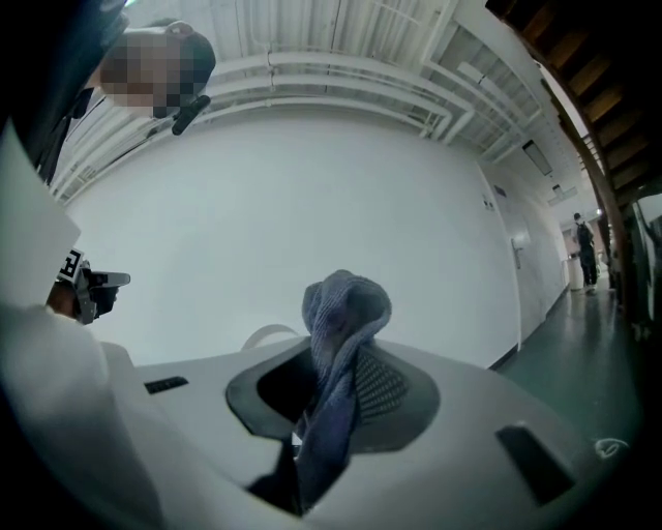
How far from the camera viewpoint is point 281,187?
804 millimetres

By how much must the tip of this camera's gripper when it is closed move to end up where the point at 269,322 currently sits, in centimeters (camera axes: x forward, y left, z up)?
(52.7, 28.4, -21.7)

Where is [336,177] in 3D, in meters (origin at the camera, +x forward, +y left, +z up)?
(0.871, -0.008, 0.504)

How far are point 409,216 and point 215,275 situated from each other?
1.113 meters

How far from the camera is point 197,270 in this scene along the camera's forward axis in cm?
63.5

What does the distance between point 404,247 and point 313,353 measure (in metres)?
0.855

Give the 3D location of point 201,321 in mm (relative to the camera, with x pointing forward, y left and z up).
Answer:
(582, 641, -287)

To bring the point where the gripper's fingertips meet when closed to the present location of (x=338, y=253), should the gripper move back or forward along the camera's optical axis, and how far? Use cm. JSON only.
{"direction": "forward", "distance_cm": 65.7}

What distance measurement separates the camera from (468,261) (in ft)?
2.950

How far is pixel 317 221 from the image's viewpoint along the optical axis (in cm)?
78.6

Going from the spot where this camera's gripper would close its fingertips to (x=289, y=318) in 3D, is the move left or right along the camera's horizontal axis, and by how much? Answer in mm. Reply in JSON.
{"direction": "left", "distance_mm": 199}

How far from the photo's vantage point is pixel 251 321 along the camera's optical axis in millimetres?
620

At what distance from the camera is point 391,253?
0.808 metres

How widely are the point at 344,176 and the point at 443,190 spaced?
2.591ft

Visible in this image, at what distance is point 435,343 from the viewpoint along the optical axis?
73.2 centimetres

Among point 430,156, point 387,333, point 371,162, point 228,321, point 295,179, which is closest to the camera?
point 228,321

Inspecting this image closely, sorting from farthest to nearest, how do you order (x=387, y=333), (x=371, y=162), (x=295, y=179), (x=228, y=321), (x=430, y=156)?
(x=430, y=156) > (x=371, y=162) > (x=295, y=179) > (x=387, y=333) > (x=228, y=321)

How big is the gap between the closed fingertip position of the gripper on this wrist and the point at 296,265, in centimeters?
63.6

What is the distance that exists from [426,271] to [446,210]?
53.2 centimetres

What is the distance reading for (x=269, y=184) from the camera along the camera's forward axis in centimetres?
79.8

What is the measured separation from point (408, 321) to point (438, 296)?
250mm

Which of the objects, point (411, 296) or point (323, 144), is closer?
point (411, 296)

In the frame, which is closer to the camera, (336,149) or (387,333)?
(387,333)

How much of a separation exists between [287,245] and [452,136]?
73.79 inches

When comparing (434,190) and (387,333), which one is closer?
(387,333)

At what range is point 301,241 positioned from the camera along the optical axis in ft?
2.456

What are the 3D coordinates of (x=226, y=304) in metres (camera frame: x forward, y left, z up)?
(0.619, 0.503, -0.200)
